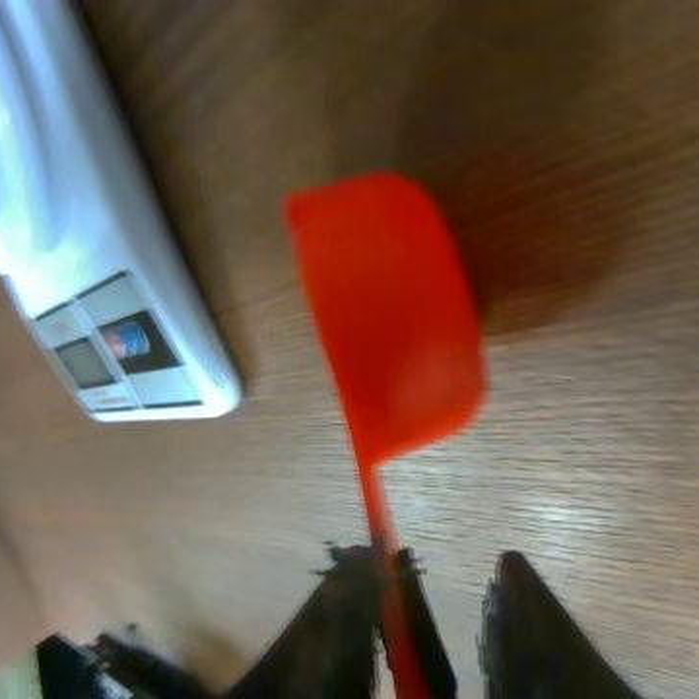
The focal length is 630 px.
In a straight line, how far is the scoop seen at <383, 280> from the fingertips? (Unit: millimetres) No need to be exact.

51 mm.

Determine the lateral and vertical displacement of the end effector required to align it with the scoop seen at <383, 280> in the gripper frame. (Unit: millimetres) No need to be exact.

Left 10 mm, up 36 mm.

